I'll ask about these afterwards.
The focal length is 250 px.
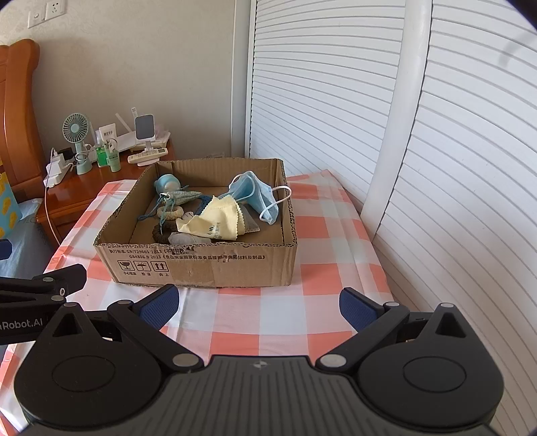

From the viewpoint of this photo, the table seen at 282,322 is 11.3 inches away.
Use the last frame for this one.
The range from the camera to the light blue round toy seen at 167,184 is 16.6 inches.
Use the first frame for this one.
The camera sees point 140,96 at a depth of 31.6 inches.
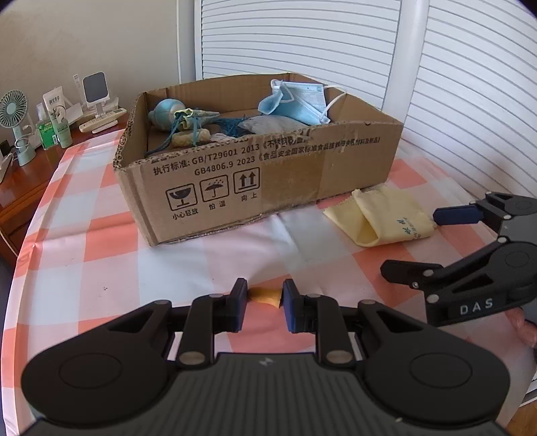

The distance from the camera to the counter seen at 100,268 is 6.8 inches.
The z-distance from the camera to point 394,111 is 15.3 inches.
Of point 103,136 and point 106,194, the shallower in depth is point 106,194.
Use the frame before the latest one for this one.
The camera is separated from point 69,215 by 22.1 inches.
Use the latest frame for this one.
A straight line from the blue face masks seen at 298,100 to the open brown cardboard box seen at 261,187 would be 7.4 inches long.
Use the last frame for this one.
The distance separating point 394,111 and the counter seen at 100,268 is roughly 19.7 inches.
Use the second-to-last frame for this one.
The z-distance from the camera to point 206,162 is 18.3 inches.
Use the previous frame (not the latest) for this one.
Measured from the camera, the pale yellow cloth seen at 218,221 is 14.3 inches away.
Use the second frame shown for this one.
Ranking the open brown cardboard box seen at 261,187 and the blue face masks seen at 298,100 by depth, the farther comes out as the blue face masks.
